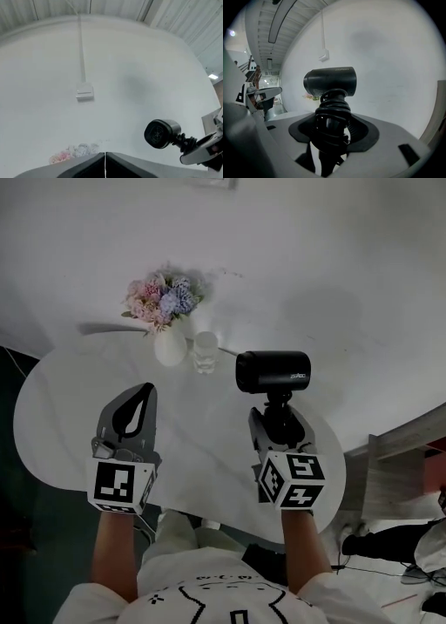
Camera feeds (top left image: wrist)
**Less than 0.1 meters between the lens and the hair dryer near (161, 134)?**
no

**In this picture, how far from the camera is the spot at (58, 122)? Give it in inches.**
about 14.6 inches

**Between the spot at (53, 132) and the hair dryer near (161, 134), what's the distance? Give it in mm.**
about 441 millimeters

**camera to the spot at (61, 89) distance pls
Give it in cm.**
about 45.8 centimeters

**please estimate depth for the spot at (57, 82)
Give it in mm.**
about 475 millimeters

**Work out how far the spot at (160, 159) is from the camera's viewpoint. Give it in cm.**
about 36.8 centimeters

